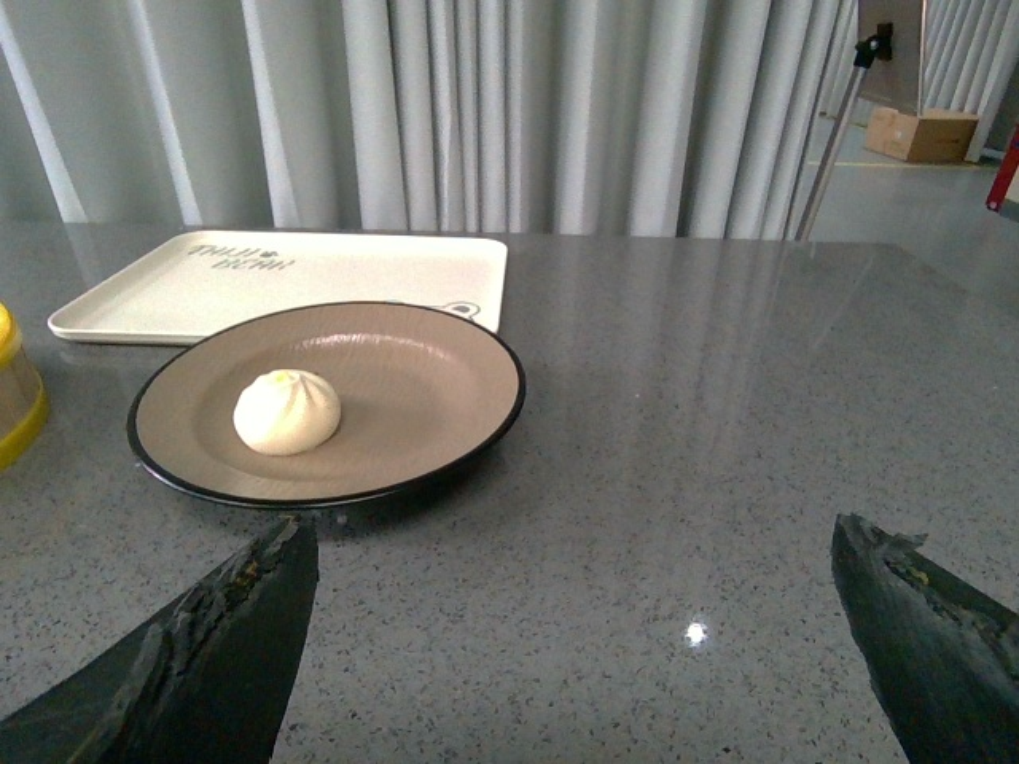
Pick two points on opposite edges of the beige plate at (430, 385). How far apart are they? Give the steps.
Physical size ~ 21.8 cm
Edge pixels: (131, 442), (520, 368)
Size in the image = sqrt((520 - 131)**2 + (442 - 368)**2) = 396 px
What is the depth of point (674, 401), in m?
0.460
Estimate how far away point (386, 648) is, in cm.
27.5
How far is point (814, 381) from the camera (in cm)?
48.9
